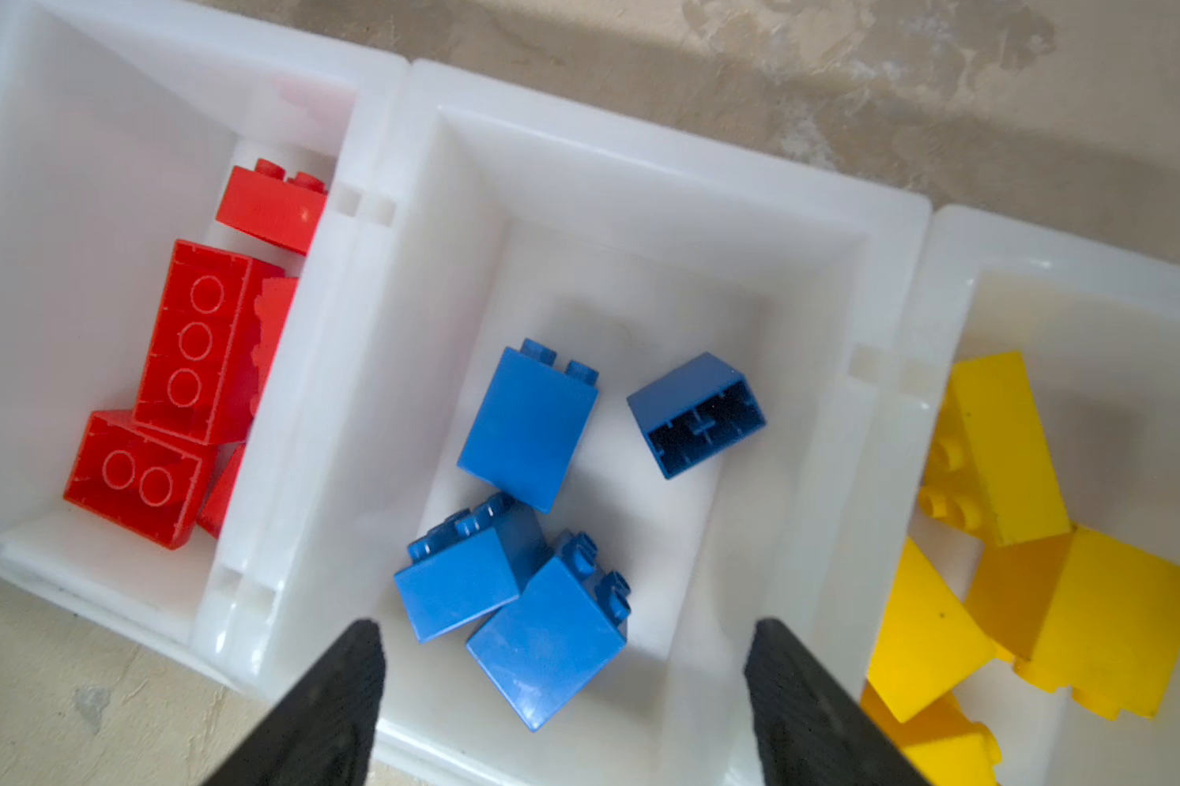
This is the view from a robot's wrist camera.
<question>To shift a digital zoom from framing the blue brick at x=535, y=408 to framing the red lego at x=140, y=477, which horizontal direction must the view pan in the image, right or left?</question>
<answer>left</answer>
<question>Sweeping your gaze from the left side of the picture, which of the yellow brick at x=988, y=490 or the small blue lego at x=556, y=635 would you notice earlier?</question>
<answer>the small blue lego</answer>
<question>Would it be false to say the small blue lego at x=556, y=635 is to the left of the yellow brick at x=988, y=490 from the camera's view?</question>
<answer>no</answer>
